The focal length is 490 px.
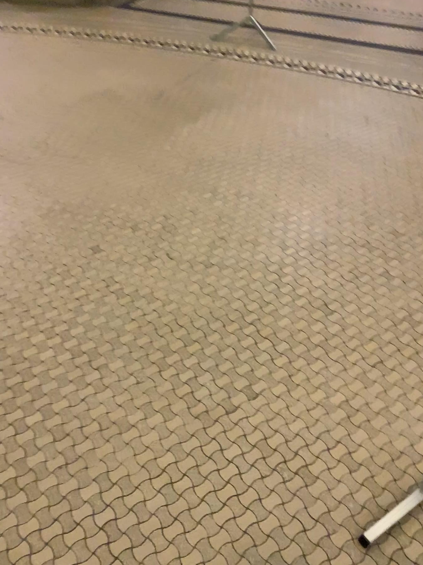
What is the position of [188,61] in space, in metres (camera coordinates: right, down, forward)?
(-0.17, -1.58, 3.54)

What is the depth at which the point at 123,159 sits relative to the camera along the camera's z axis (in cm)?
247

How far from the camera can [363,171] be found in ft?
8.02

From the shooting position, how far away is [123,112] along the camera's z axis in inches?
113

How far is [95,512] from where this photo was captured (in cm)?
120

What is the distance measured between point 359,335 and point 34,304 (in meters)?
1.11

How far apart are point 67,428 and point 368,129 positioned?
7.53ft

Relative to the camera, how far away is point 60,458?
51.1 inches

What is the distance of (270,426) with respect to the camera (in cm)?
139

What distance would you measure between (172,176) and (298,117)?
3.19 ft

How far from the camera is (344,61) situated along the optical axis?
3.58 m

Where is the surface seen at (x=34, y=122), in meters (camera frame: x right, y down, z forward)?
(-0.99, -0.90, 2.76)

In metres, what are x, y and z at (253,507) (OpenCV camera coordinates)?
(0.10, 0.55, 1.22)

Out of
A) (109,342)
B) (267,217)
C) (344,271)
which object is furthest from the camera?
(267,217)

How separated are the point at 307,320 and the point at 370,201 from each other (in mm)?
849

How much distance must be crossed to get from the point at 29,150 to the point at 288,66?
6.47 feet

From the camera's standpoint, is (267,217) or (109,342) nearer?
(109,342)

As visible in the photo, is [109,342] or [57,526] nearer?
[57,526]

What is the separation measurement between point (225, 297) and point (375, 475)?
0.75m

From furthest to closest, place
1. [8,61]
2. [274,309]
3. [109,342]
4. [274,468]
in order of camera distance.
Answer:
[8,61] → [274,309] → [109,342] → [274,468]

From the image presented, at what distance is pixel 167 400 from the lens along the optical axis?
144 centimetres

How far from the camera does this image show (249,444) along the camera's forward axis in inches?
52.9

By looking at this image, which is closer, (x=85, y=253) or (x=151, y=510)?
(x=151, y=510)
